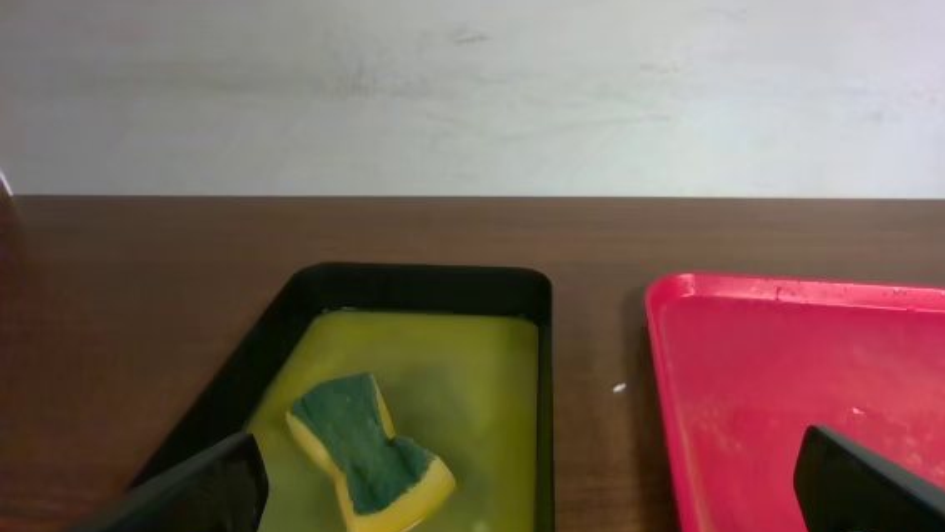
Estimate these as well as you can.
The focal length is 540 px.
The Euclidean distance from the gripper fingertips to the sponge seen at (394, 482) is 7 inches.
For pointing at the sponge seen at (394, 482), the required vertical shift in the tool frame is down.
